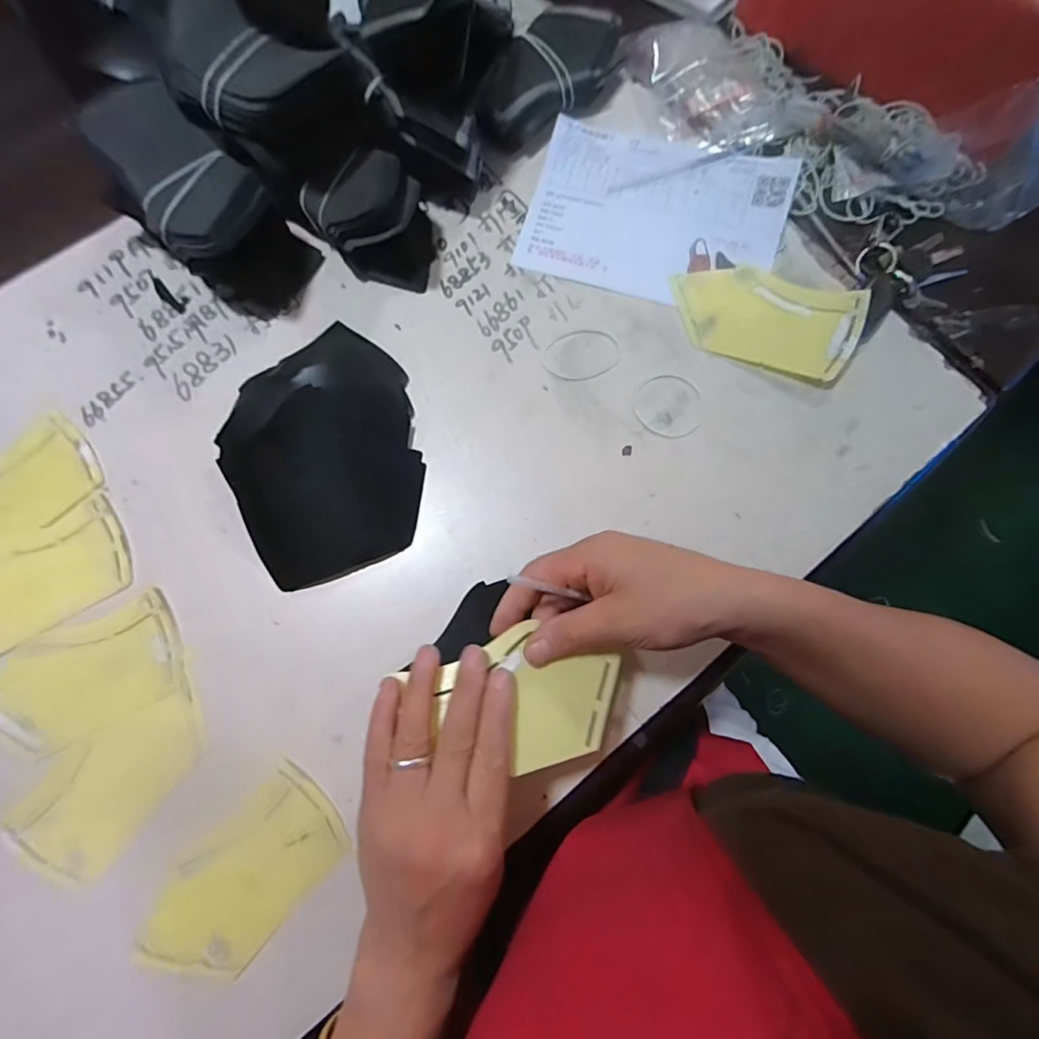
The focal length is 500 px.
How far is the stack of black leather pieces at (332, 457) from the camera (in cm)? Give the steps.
Opposite edges: (288, 356), (378, 563)
Physical size ≈ 16.4 cm
Apparent size = √((378 − 288)² + (563 − 356)²) = 226 px
Depth = focal length × physical size / apparent size = 500 × 16.4 / 226 = 36.3 cm
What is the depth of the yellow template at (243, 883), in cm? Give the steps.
Opposite edges: (312, 778), (147, 963)
Physical size ≈ 15.6 cm
Apparent size = √((312 − 147)² + (963 − 778)²) = 248 px
Depth = focal length × physical size / apparent size = 500 × 15.6 / 248 = 31.5 cm
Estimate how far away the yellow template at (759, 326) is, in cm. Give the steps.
Opposite edges: (671, 286), (865, 323)
Physical size ≈ 15.6 cm
Apparent size = √((865 − 671)² + (323 − 286)²) = 197 px
Depth = focal length × physical size / apparent size = 500 × 15.6 / 197 = 39.6 cm
